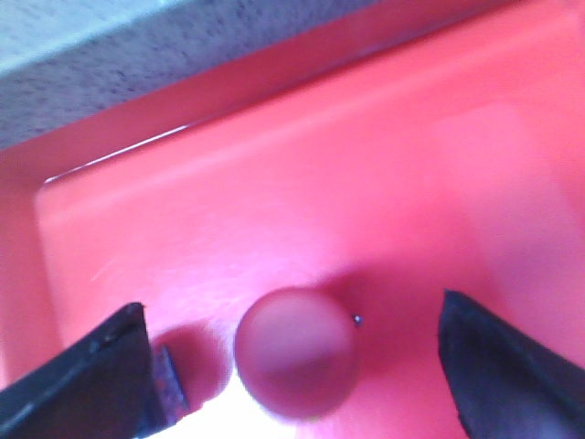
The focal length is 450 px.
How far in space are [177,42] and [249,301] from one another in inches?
4.51

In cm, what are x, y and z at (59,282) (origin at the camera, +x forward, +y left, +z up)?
(22.3, 11.3, -3.6)

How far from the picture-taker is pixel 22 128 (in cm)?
17.1

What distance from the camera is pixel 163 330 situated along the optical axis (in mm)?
211

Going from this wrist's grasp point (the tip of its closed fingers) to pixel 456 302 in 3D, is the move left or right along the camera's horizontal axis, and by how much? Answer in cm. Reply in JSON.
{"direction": "right", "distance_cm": 3.7}

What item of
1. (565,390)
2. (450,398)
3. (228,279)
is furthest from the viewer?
(228,279)

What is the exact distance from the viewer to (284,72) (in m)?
0.209

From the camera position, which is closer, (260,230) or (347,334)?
(347,334)

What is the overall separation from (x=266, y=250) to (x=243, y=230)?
0.015 meters

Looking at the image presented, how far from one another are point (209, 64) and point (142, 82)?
1.02 inches

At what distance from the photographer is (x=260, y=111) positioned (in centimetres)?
22.6

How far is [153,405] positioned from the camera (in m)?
0.175

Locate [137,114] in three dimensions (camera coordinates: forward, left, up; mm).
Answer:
(203, 68, 42)

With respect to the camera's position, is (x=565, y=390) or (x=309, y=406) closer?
(x=565, y=390)

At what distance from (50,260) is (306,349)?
159 mm

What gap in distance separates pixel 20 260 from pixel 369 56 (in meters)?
0.194

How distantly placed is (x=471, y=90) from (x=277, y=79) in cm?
9.2

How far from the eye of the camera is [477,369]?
0.317ft

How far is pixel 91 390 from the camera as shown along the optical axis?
8.7cm

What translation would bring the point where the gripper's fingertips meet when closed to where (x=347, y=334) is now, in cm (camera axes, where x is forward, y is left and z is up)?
(1.0, -1.3, -0.3)

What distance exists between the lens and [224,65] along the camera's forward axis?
0.623ft

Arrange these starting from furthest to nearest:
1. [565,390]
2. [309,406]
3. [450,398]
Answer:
[450,398] → [309,406] → [565,390]

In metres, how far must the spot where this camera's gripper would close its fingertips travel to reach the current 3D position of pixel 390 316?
0.093

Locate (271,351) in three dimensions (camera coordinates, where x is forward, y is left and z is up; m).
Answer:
(0.127, 0.005, -0.040)

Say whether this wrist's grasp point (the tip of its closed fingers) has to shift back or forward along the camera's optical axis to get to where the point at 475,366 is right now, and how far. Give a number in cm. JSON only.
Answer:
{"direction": "back", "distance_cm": 1.9}

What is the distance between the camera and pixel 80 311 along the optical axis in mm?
218
